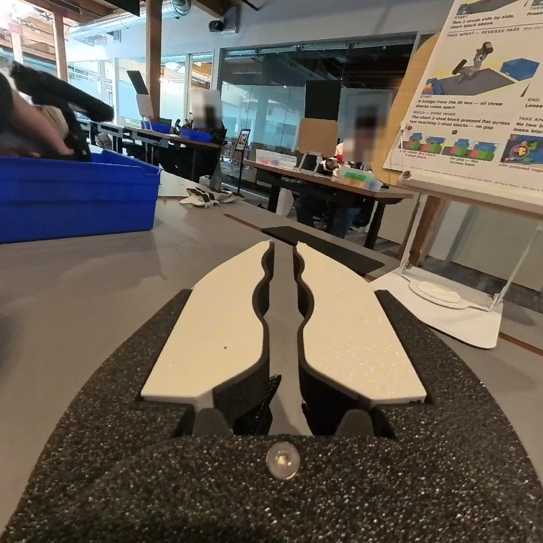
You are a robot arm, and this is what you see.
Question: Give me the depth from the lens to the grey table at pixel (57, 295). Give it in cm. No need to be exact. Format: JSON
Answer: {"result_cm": 28}

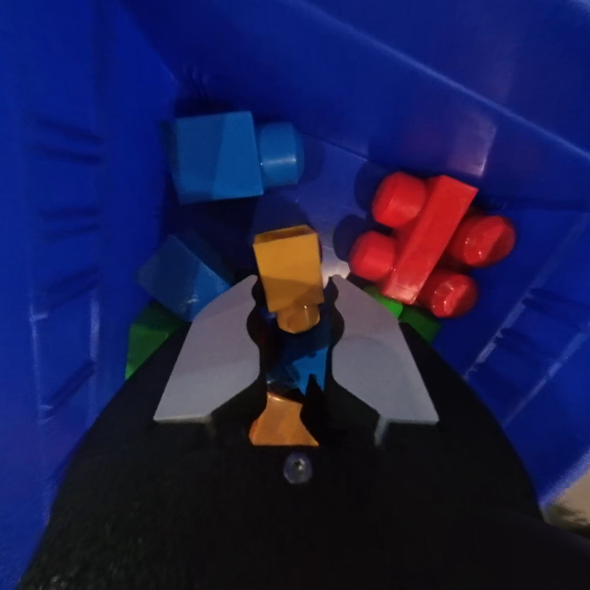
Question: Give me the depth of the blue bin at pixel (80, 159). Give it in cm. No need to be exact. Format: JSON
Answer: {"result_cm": 8}

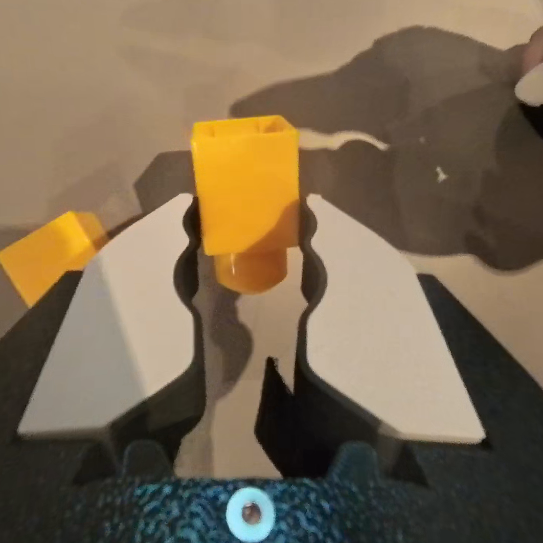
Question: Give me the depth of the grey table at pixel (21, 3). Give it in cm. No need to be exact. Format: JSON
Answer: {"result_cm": 16}

